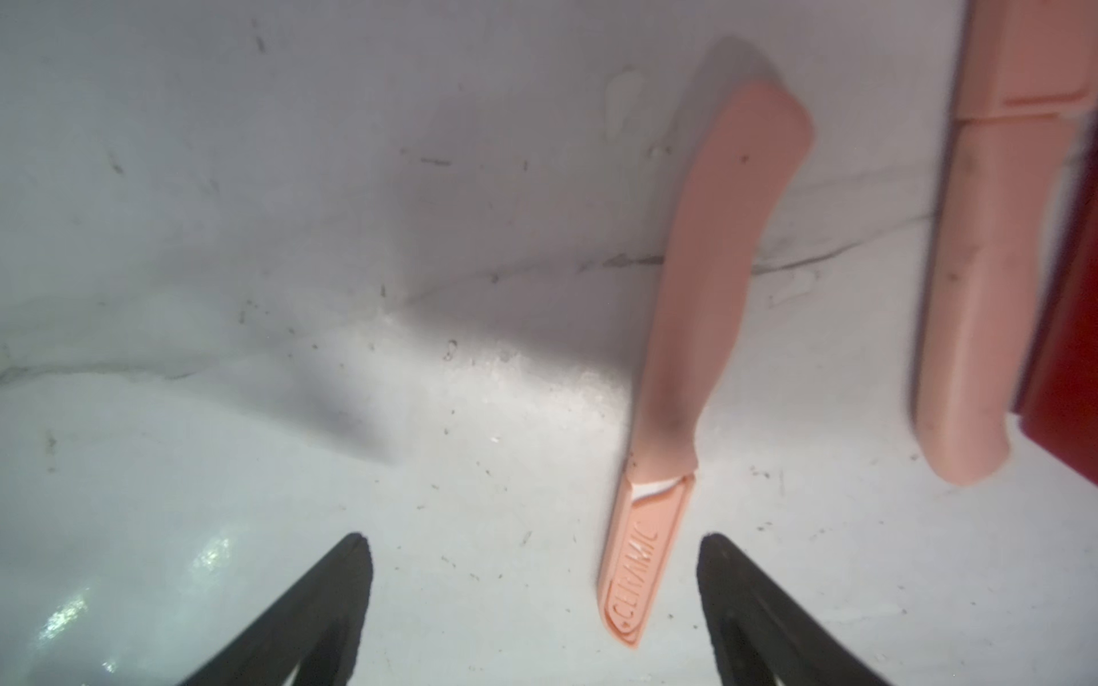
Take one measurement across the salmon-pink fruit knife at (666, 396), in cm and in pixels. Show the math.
Actual span ≈ 14.9 cm
Endpoints: (598, 596), (774, 85)
Span in the image = √((774 − 598)² + (596 − 85)²) = 540 px
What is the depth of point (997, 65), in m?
0.07
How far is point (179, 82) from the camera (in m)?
0.07
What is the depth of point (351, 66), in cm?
6.9
